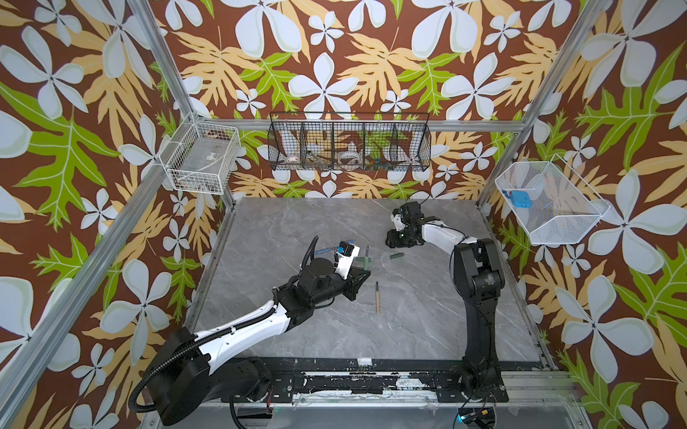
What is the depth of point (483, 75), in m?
0.834
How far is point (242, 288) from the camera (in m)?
0.964
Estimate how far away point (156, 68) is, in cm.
78.1
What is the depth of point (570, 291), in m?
0.768
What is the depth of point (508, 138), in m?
1.011
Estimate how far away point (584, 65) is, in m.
0.740
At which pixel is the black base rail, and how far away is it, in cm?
(297, 380), 77.2 cm
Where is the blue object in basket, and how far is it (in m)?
(521, 199), 0.872 m
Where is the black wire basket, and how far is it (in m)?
(303, 141), 0.986 m
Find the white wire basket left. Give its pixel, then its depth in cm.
(201, 157), 87.4 cm
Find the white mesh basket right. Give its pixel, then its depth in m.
(555, 205), 0.824 m
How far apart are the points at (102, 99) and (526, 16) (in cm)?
109.9
